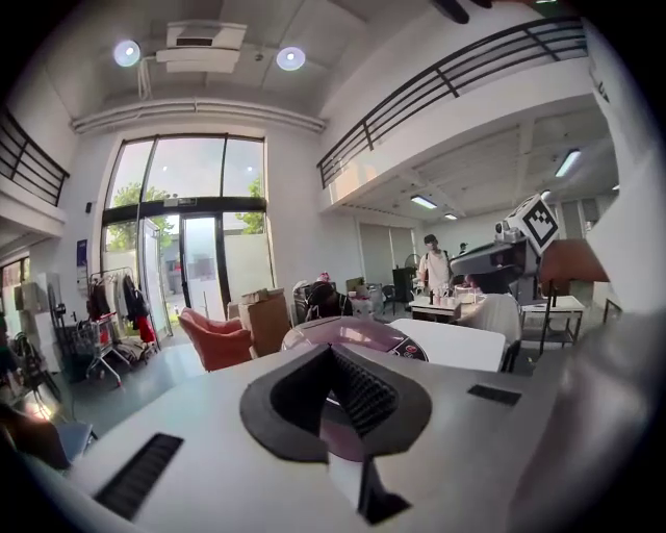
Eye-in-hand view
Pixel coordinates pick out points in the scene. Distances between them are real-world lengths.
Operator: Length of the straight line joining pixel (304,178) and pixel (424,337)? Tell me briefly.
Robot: Looks like 3.71 m.
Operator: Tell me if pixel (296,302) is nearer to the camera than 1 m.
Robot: No
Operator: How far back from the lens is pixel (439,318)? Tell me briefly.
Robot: 1.76 m, roughly.
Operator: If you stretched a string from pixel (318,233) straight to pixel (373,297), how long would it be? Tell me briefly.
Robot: ~1.95 m
